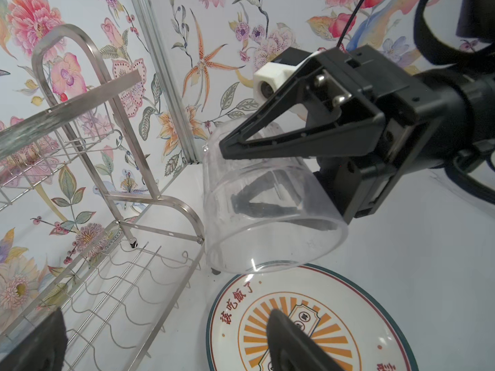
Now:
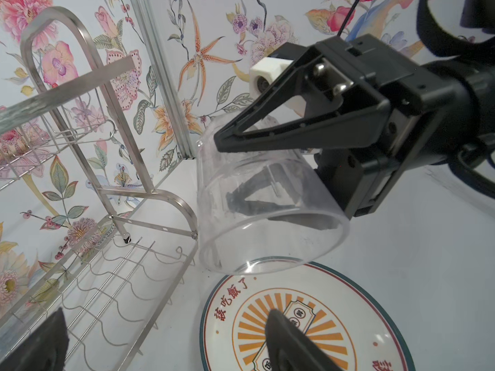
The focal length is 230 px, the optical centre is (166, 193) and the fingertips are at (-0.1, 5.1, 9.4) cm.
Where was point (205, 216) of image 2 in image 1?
[211, 218]
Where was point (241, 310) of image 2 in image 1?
[247, 314]
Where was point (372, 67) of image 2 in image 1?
[369, 80]
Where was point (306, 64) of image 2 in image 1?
[307, 75]
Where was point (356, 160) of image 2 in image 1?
[355, 165]
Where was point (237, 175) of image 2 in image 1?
[242, 179]
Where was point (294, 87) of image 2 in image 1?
[296, 96]
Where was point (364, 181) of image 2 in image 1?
[363, 186]
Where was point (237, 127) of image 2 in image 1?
[242, 135]
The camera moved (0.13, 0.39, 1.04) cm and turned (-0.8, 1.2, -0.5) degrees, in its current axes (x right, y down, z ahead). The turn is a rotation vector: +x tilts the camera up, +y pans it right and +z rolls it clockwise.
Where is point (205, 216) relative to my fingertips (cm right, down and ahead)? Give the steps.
Match in image 1: (211, 218)
Lens distortion: small
Corrected for the turn = (211, 218) rotated by (0.8, -1.2, 0.5) degrees = (206, 215)
Shift in x = 206 - 205 = 1 px, too small to triangulate
Depth ~ 14.3 cm
Right of the camera = (x - centre x) * depth / focal length = (205 - 166) * 14.3 / 230 = 2.4 cm
Down from the camera = (y - centre y) * depth / focal length = (216 - 193) * 14.3 / 230 = 1.4 cm
From the fingertips = (right, down, depth) - fingertips = (2.4, 1.4, 14.3) - (-0.1, 5.1, 9.4) = (2.5, -3.7, 4.9) cm
Is that point where the fingertips would close? no
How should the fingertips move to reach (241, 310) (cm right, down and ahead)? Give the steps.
Match in image 1: (247, 314)
Lens distortion: small
Corrected for the turn = (247, 314) rotated by (0.8, -1.2, 0.5) degrees = (240, 310)
Shift in x = 240 - 241 = -1 px, too small to triangulate
Depth ~ 31.0 cm
Right of the camera ~ 10.2 cm
Down from the camera ~ 14.8 cm
From the fingertips = (right, down, depth) - fingertips = (10.2, 14.8, 31.0) - (-0.1, 5.1, 9.4) = (10.3, 9.7, 21.6) cm
Is that point where the fingertips would close? no
